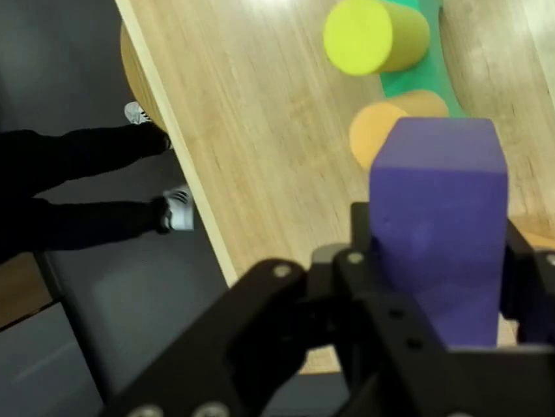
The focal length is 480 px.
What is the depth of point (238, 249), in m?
0.511
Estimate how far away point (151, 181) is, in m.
1.981
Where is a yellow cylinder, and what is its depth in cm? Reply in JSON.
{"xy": [376, 30], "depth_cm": 23.5}
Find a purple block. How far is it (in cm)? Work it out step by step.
Location: (440, 173)
Edges: (372, 232), (505, 232)
Span in pixels = 505 − 372 = 133 px
Actual span ≈ 3.7 cm
Distance = focal length × actual span ÷ span in pixels = 480 × 3.7 ÷ 133 = 13.4 cm
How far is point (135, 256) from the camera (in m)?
2.157
